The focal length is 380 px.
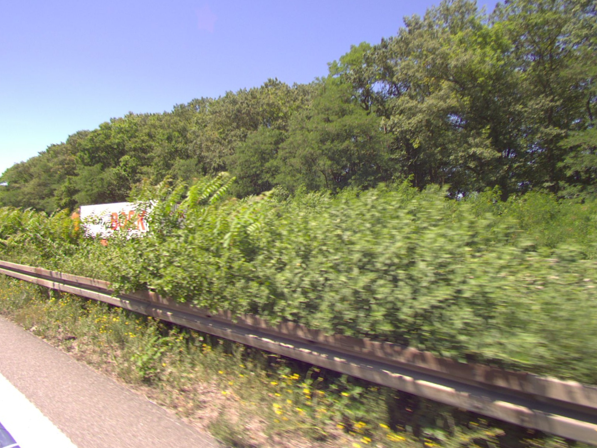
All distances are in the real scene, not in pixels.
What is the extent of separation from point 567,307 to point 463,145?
34.3 m

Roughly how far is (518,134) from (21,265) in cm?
3972

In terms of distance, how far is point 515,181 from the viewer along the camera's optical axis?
34.4 m

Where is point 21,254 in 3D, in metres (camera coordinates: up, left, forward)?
(-0.77, 7.20, 9.74)

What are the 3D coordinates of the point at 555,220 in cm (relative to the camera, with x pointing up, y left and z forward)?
(23, -1702, 2612)

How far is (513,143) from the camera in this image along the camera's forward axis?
3553 cm

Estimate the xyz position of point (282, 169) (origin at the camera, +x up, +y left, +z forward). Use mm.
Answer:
(6594, 2038, 47925)

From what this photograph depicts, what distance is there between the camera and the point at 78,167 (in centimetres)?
7231

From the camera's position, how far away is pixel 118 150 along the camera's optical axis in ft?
245

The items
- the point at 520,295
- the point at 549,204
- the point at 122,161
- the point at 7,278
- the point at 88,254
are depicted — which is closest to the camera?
the point at 520,295

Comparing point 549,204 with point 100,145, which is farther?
point 100,145

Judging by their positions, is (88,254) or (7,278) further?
(7,278)

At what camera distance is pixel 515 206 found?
2323 centimetres

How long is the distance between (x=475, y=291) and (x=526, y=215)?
24.4 meters

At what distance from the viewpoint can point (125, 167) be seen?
3010 inches

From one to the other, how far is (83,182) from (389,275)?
72.8 m

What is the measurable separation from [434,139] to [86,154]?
217ft

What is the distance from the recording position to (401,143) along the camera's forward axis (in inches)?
1709

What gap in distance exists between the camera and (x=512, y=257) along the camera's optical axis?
8.32ft

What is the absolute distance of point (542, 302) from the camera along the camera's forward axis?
2.16m

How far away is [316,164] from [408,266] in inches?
1407

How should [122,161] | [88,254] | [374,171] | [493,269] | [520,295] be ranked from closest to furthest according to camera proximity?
1. [493,269]
2. [520,295]
3. [88,254]
4. [374,171]
5. [122,161]

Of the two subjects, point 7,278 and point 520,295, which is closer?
point 520,295
